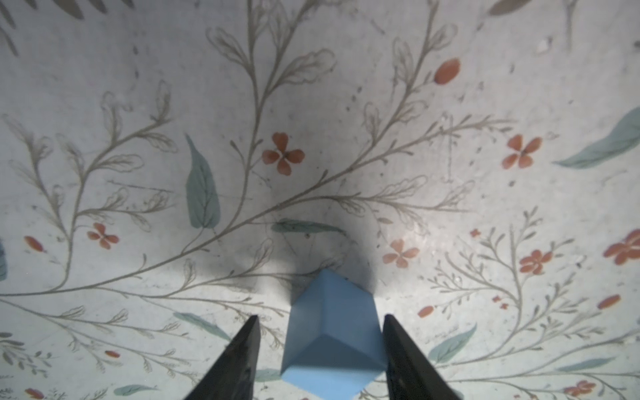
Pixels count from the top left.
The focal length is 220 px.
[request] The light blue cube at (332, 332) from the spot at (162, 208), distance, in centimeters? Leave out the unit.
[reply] 8.0
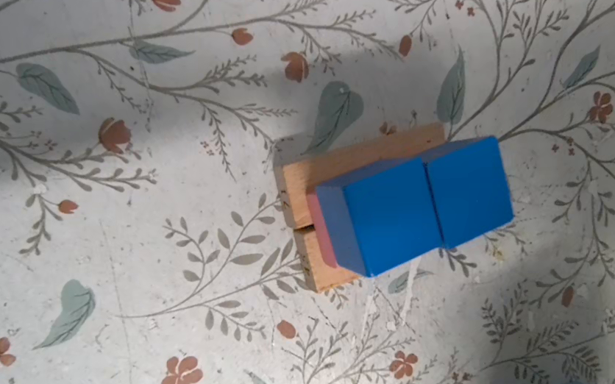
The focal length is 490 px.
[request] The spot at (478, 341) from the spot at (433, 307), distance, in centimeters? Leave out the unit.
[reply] 3.3
